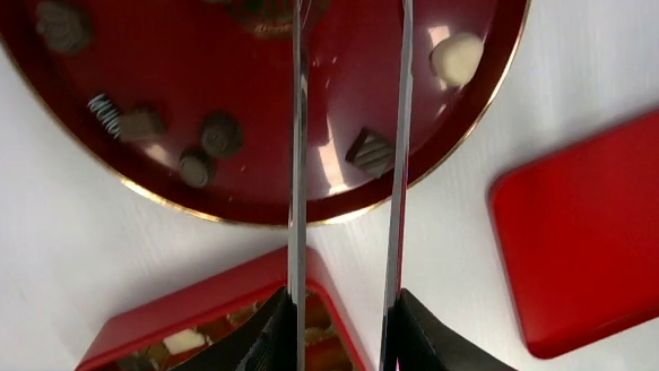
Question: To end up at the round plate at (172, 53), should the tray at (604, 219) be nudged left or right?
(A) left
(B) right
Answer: (A) left

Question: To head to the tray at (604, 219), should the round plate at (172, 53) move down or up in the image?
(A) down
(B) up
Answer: (A) down

